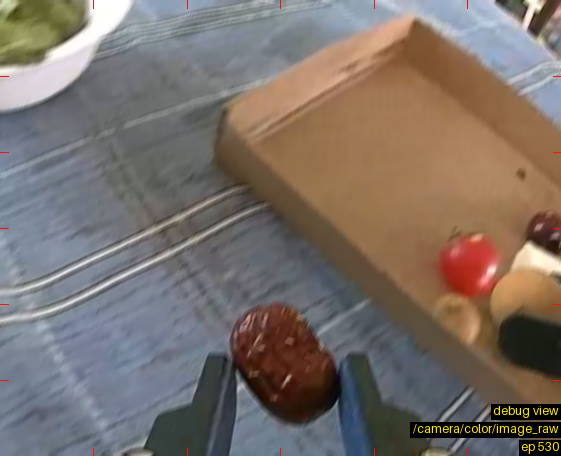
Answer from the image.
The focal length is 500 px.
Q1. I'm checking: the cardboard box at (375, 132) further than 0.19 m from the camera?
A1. Yep

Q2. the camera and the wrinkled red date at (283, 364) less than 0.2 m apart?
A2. Yep

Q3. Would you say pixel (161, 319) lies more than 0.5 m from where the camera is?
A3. Nope

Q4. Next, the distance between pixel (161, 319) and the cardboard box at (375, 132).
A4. 0.184 m

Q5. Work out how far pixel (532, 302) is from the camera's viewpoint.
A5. 0.144 m

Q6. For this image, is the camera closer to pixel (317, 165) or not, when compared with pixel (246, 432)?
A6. Nope

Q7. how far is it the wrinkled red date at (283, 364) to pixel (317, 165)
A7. 0.185 m

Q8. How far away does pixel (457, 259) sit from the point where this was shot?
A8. 0.245 m

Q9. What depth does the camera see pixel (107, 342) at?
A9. 0.203 m

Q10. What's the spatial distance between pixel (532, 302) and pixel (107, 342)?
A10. 0.169 m

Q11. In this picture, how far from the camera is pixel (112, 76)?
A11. 0.291 m

